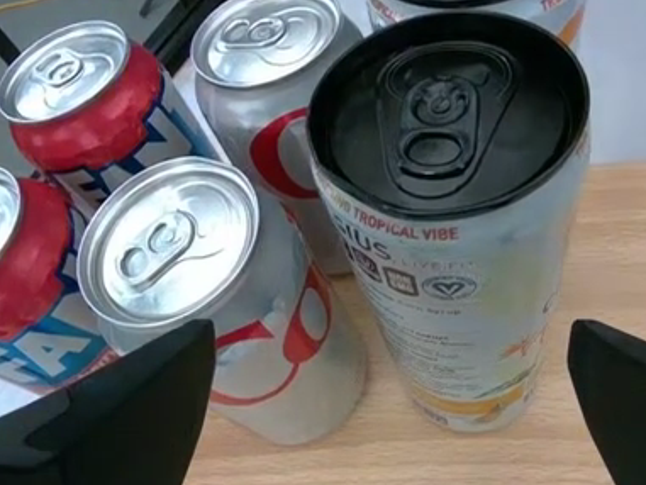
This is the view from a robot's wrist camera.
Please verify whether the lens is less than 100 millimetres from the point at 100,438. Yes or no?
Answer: yes
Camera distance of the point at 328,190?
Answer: 108 millimetres
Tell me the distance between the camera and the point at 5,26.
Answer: 2348 millimetres
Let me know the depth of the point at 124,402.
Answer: 72 millimetres
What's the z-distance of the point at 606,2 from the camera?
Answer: 386 millimetres
